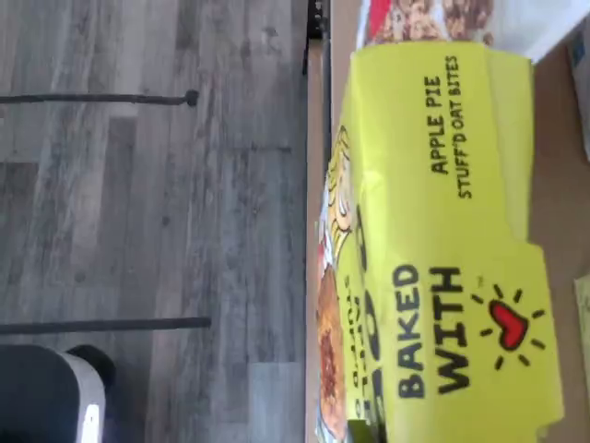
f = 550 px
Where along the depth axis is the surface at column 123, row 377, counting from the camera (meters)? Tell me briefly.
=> Roughly 0.975 m from the viewpoint.
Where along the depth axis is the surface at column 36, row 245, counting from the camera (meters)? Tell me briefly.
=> Roughly 1.050 m from the viewpoint.
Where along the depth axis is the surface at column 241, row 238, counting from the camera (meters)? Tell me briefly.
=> Roughly 1.059 m from the viewpoint.
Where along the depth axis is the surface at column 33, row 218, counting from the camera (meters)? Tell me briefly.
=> Roughly 1.067 m from the viewpoint.
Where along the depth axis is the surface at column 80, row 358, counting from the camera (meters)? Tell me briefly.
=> Roughly 0.746 m from the viewpoint.
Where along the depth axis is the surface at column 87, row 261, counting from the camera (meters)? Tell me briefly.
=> Roughly 1.041 m from the viewpoint.
